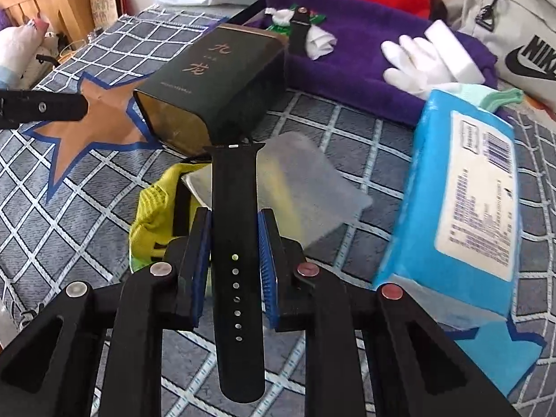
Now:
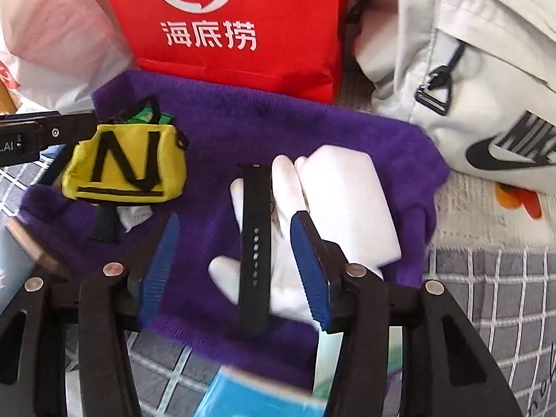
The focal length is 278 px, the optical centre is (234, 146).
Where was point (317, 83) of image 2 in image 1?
[422, 7]
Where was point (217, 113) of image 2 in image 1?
[358, 15]
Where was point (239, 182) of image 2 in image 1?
[388, 42]
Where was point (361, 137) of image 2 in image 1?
hidden
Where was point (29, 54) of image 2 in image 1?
out of view
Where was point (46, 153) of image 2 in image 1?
[203, 25]
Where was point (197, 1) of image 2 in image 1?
out of view
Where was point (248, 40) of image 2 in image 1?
out of view
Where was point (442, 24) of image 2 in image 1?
out of view
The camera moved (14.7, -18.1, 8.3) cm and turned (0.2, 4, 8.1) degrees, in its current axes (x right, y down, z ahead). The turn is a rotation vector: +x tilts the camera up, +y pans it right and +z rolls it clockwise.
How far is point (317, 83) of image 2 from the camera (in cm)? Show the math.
In image 1: (422, 7)
Lens distortion: too large to triangulate
Estimated depth ~ 23.3 cm
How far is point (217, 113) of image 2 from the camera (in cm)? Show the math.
In image 1: (358, 15)
Lens distortion: too large to triangulate
Estimated depth ~ 27.7 cm
